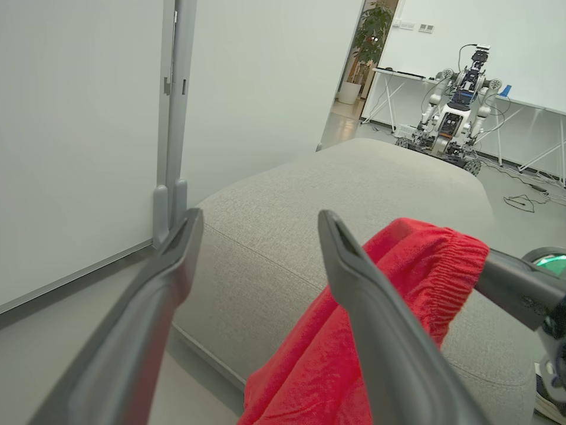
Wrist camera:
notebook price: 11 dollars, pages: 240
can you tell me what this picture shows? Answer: a gripper's two grey fingers reach over a light grey padded seat beside some red gathered fabric, with a wheeled robot and a white table in the background.
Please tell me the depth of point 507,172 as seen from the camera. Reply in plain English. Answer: Point 507,172 has a depth from the camera of 312 cm.
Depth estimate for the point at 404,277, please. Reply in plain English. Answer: The point at 404,277 is at a depth of 16 cm.
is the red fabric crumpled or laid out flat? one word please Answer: crumpled
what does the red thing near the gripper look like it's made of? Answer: soft fabric
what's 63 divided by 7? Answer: it's 9
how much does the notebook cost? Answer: 11 dollars
